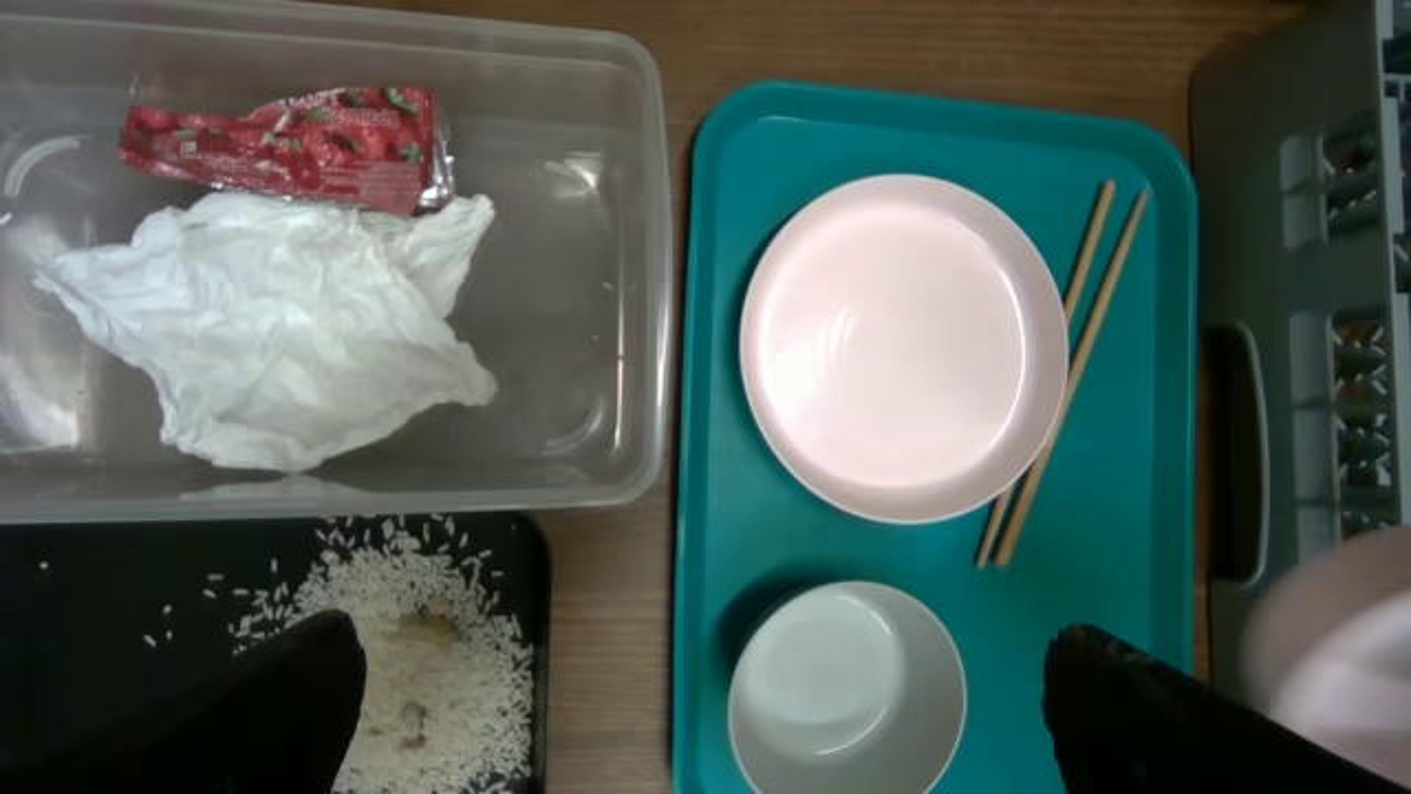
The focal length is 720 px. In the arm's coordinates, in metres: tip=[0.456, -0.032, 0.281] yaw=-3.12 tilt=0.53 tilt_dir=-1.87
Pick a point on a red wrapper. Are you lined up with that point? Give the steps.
Red wrapper: pixel (340, 144)
Spot straight below the gripper: (615, 508)
Gap right in the picture ≈ -0.123 m
Gap up in the picture ≈ 0.157 m
Picture right, in the arm's axes = (cos(yaw), sin(yaw)) = (cos(-3.12), sin(-3.12)) = (-1.000, -0.022)
Picture up, in the arm's axes = (-sin(yaw), cos(yaw)) = (0.022, -1.000)
Move = gap right * picture right + gap up * picture up = -0.123 * (-1.000, -0.022) + 0.157 * (0.022, -1.000) = (0.126, -0.154) m
New position = tip + move = (0.456, -0.032) + (0.126, -0.154) = (0.582, -0.186) m
Length of the move = sqrt(0.126^2 + (-0.154)^2) = 0.199 m
Lined up (within 0.02 m)? 0.199 >= 0.02, so no
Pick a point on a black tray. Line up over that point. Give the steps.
Black tray: pixel (91, 574)
Spot straight below the gripper: (615, 508)
Gap right in the picture ≈ -0.239 m
Gap up in the picture ≈ -0.041 m
Picture right, in the arm's axes = (cos(yaw), sin(yaw)) = (cos(-3.12), sin(-3.12)) = (-1.000, -0.022)
Picture up, in the arm's axes = (-sin(yaw), cos(yaw)) = (0.022, -1.000)
Move = gap right * picture right + gap up * picture up = -0.239 * (-1.000, -0.022) + (-0.041) * (0.022, -1.000) = (0.238, 0.046) m
New position = tip + move = (0.456, -0.032) + (0.238, 0.046) = (0.694, 0.014) m
Length of the move = sqrt(0.238^2 + 0.046^2) = 0.242 m
Lined up already (within 0.02 m)? 0.242 >= 0.02, so no
